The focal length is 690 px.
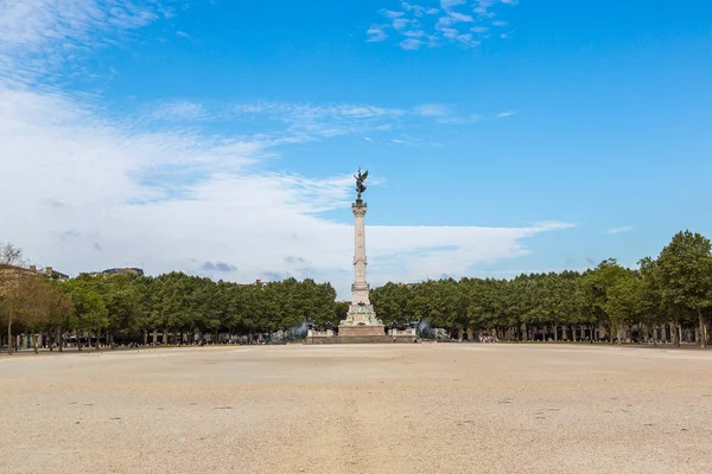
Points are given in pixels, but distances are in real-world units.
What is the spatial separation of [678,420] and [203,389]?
16076mm

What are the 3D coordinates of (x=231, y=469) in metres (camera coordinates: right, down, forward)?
(-2.03, 3.82, 11.25)

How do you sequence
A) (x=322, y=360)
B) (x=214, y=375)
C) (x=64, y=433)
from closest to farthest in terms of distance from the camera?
(x=64, y=433)
(x=214, y=375)
(x=322, y=360)

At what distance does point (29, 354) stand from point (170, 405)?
218 ft

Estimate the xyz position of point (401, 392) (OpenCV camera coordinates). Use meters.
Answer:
(1.54, 5.25, 23.11)

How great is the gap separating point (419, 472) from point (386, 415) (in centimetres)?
647

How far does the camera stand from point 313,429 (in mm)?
15203

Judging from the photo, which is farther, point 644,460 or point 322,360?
point 322,360

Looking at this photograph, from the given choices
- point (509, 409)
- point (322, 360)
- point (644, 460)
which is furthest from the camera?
point (322, 360)

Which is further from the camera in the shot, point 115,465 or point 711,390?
point 711,390

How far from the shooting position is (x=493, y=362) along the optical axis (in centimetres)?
4431

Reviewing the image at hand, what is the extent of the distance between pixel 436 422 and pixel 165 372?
76.1 ft

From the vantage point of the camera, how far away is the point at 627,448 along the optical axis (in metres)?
12.7

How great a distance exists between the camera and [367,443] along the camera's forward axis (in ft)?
44.1

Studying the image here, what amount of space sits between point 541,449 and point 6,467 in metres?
9.38

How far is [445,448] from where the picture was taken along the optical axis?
12.9 meters

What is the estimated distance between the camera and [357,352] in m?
63.6

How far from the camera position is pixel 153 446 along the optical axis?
43.9 feet

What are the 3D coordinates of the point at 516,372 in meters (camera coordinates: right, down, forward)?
(7.79, 6.59, 33.28)

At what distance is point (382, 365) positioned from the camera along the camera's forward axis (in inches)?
1577

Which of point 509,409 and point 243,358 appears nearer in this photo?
point 509,409

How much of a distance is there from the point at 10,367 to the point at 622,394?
1508 inches

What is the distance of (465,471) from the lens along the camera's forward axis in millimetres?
11023
